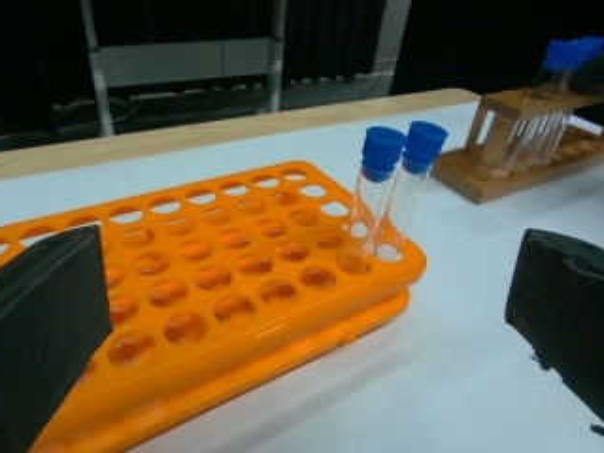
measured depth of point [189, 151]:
15 inches.
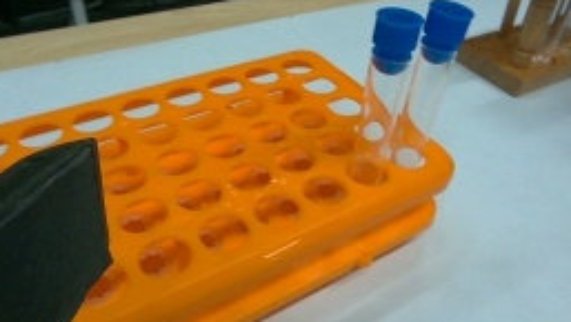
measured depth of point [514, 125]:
13 inches.
